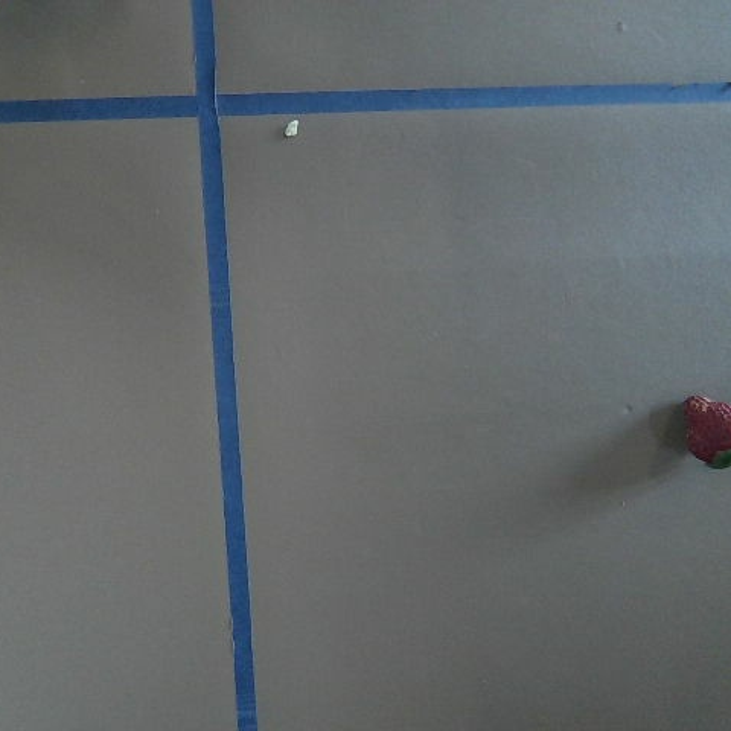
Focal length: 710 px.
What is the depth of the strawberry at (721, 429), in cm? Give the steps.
Physical span ≈ 3.2 cm
Endpoints: (721, 402), (721, 468)
Span in pixels = 468 - 402 = 66 px
Depth = focal length × physical span / span in pixels = 710 × 3.2 / 66 = 34.4 cm
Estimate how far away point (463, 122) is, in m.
0.34
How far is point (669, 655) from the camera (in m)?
0.38
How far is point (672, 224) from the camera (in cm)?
35.8
